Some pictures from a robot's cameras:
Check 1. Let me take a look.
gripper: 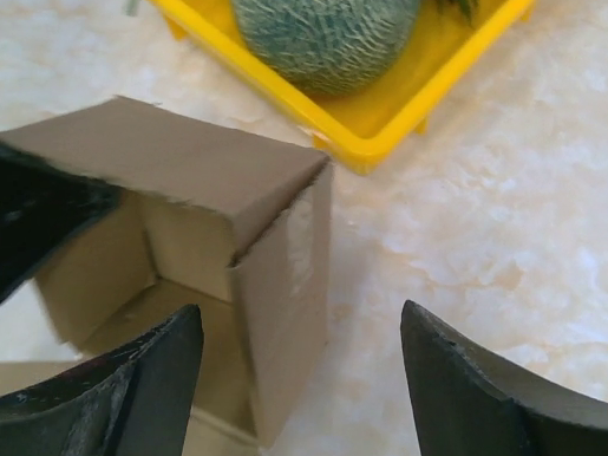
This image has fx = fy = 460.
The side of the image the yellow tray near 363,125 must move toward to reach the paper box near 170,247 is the left.
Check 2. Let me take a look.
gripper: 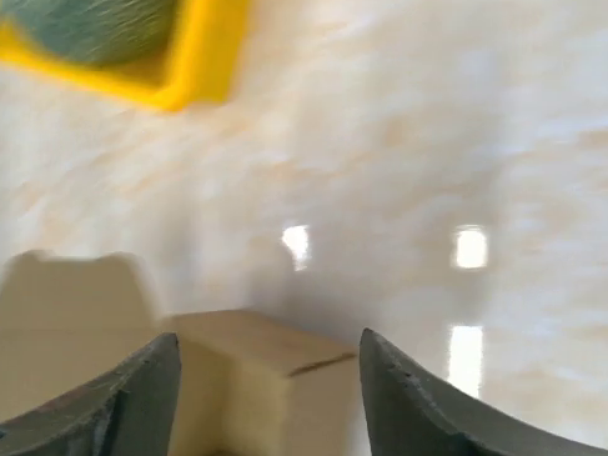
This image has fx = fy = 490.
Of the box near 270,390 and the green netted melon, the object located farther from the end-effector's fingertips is the green netted melon.
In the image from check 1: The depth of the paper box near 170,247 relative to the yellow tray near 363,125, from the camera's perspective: closer.
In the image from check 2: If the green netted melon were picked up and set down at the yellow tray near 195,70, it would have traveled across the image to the right.
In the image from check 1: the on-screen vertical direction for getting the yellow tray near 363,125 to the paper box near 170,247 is down
